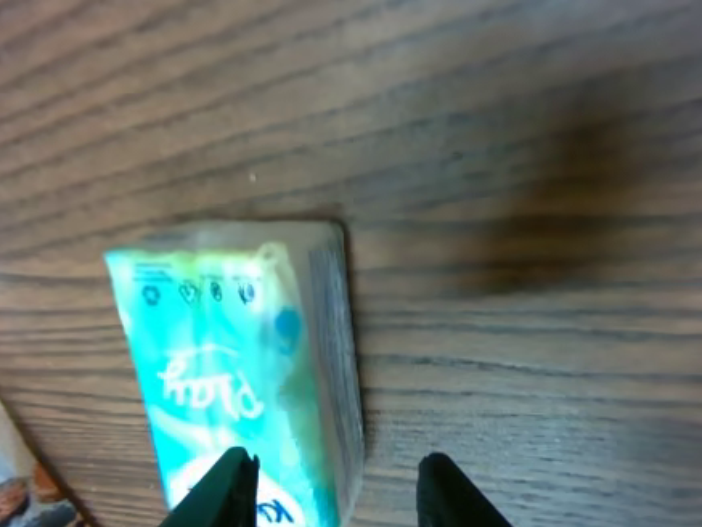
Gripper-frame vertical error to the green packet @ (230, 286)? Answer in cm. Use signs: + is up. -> 2.7
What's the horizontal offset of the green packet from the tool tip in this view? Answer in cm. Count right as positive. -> -2.5
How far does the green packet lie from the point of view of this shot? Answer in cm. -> 10.7
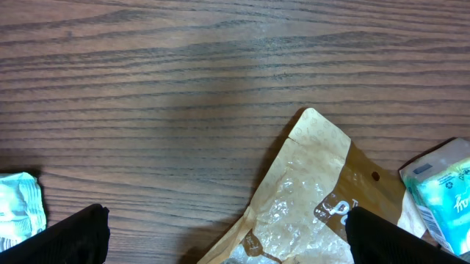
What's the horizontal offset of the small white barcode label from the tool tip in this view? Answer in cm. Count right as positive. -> 14.7
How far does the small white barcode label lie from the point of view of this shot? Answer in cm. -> 17.9
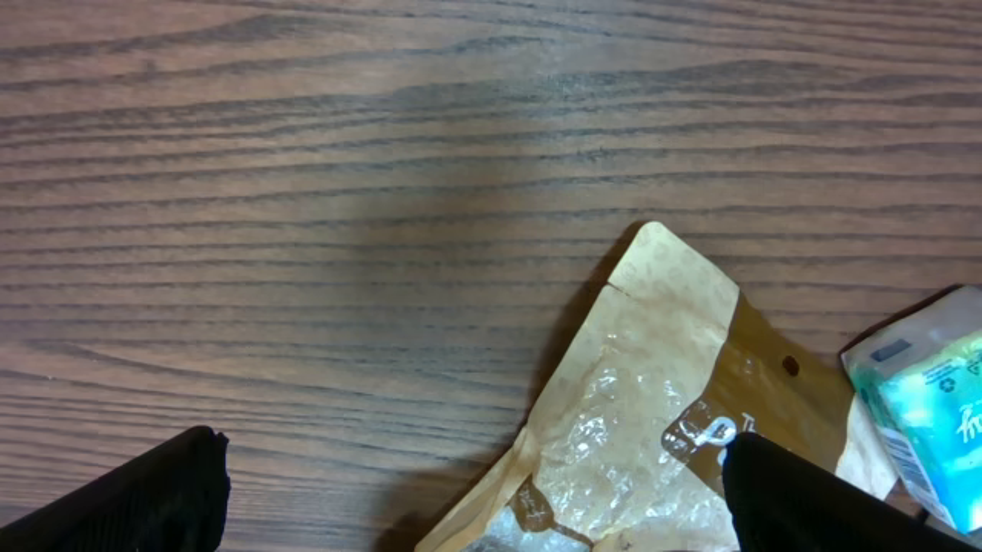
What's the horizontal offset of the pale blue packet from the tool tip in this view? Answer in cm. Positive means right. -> 14.2
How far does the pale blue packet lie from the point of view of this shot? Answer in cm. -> 16.4
